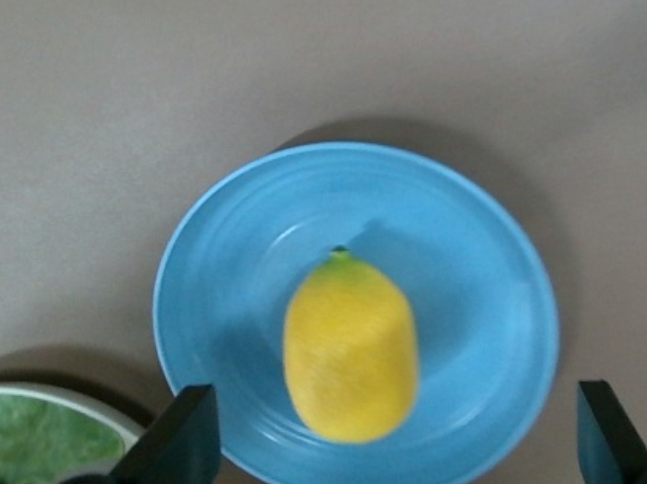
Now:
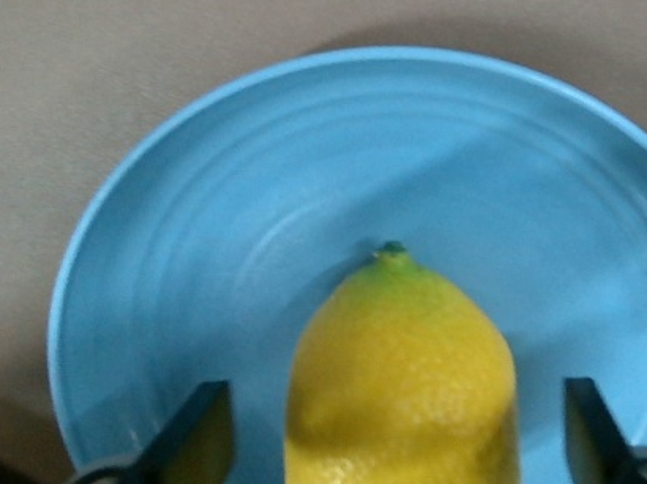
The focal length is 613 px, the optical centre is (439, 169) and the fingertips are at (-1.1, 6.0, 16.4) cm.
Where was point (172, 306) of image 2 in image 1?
[223, 283]
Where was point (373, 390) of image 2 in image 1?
[325, 323]
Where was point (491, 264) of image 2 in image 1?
[406, 254]
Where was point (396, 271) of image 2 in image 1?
[340, 261]
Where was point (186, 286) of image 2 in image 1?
[231, 269]
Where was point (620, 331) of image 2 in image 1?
[482, 291]
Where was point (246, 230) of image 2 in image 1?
[265, 237]
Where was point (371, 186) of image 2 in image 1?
[336, 212]
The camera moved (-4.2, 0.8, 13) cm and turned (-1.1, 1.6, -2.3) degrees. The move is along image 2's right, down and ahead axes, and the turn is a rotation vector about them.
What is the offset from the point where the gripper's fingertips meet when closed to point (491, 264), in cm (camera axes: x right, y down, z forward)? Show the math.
In image 1: (406, 254)
Lens distortion: small
With the camera's turn undone = (406, 254) rotated by (1.1, -1.6, 2.3) degrees = (386, 240)
Parallax in x = 386 − 491 = -105 px
Pixels from centre = 386 − 439 = -53 px
Depth = (focal length × move right − pixels from centre × move ahead) / parallax = (613 × (-4.2) − (-53) × 13) / (-105) = (-2574.6 − (-689)) / (-105) = -1885.6 / (-105) = 18.0 cm
Right of the camera = (x − centre x) × depth / focal length = (491 − 439) × 18.0 / 613 = 1.5 cm
Down from the camera = (y − centre y) × depth / focal length = (264 − 169) × 18.0 / 613 = 2.8 cm
Offset = (right, down, depth) − fingertips = (1.5, 2.8, 18.0) − (-1.1, 6.0, 16.4) = (2.6, -3.2, 1.6) cm
Would the fingertips close on that exact spot? no
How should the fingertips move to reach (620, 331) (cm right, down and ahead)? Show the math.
In image 1: (482, 291)
Lens distortion: small
With the camera's turn undone = (482, 291) rotated by (1.1, -1.6, 2.3) degrees = (460, 280)
Parallax in x = 460 − 620 = -160 px
Pixels from centre = 460 − 439 = 21 px
Depth = (focal length × move right − pixels from centre × move ahead) / parallax = (613 × (-4.2) − 21 × 13) / (-160) = (-2574.6 − 273) / (-160) = -2847.6 / (-160) = 17.8 cm
Right of the camera = (x − centre x) × depth / focal length = (620 − 439) × 17.8 / 613 = 5.3 cm
Down from the camera = (y − centre y) × depth / focal length = (331 − 169) × 17.8 / 613 = 4.7 cm
Offset = (right, down, depth) − fingertips = (5.3, 4.7, 17.8) − (-1.1, 6.0, 16.4) = (6.4, -1.3, 1.4) cm
Would the fingertips close on that exact spot? no
